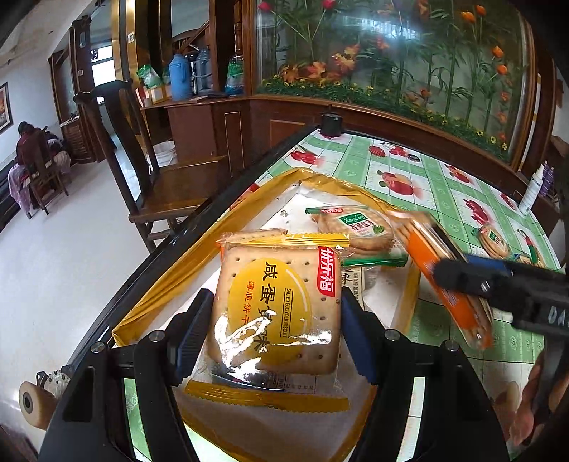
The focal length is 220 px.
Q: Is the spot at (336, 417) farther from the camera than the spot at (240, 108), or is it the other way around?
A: the spot at (240, 108)
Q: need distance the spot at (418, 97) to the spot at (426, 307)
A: 49.4 inches
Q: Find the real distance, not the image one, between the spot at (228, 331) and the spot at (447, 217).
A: 15.2 inches
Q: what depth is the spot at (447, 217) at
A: 12.1 inches
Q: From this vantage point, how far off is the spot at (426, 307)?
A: 7.5 inches
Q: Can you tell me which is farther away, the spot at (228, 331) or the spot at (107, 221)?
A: the spot at (107, 221)
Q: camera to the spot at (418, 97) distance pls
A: 35.7 inches
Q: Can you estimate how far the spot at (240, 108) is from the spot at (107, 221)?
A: 54.0 inches
